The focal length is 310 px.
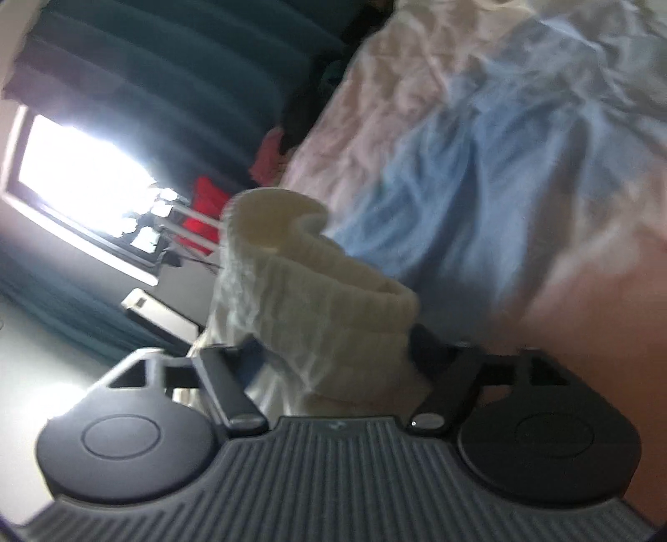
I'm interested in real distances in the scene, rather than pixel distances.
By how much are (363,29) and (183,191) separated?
4.027ft

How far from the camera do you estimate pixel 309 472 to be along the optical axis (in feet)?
0.152

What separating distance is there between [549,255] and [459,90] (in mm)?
221

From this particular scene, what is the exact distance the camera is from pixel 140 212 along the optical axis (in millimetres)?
1024

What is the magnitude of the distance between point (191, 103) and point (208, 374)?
160.9cm

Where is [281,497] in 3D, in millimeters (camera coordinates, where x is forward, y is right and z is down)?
(40, -10, 39)

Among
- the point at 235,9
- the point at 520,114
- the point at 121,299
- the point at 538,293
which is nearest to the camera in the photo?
the point at 538,293

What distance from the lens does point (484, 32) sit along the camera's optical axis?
257mm

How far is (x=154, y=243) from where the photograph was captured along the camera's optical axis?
173.1cm

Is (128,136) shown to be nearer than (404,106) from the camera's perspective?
No

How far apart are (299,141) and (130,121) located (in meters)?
0.937

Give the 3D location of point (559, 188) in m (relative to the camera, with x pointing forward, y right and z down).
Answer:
(0.138, 0.121, -0.041)

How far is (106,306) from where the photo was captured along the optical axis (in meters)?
1.642

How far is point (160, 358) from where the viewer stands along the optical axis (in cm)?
7.7

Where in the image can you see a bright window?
(79, 184)

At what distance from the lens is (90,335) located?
62.82 inches

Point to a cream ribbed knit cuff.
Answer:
(317, 288)

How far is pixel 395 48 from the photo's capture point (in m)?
0.398

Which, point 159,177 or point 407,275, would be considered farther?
point 159,177
